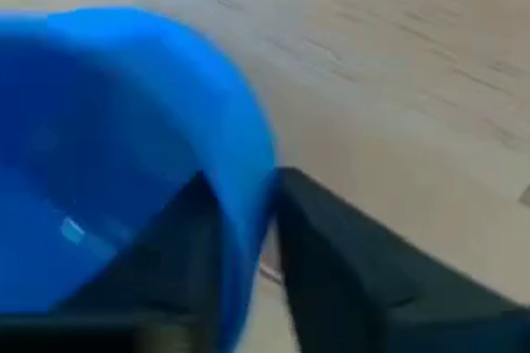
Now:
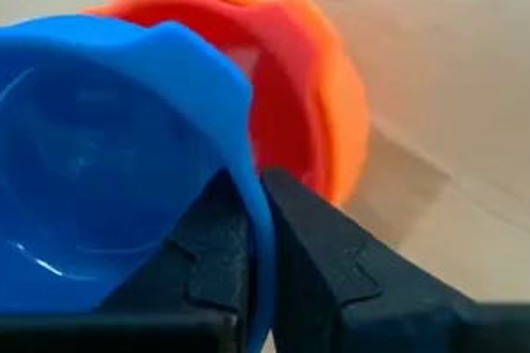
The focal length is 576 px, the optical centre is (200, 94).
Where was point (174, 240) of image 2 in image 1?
on the gripper
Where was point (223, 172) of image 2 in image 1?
on the gripper
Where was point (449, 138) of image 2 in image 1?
out of view
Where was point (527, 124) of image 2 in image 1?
out of view
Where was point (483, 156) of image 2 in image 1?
out of view
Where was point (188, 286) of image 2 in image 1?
on the gripper
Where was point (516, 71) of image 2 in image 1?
out of view
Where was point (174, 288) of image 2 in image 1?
on the gripper
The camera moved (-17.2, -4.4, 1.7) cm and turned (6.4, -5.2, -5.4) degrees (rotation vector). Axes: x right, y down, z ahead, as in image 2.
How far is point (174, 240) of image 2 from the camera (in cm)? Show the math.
Match in image 1: it moves with the camera, so can't triangulate
Depth by eye: about 7.5 cm
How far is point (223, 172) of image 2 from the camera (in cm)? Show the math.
Match in image 1: it moves with the camera, so can't triangulate
Depth by eye: about 10.2 cm
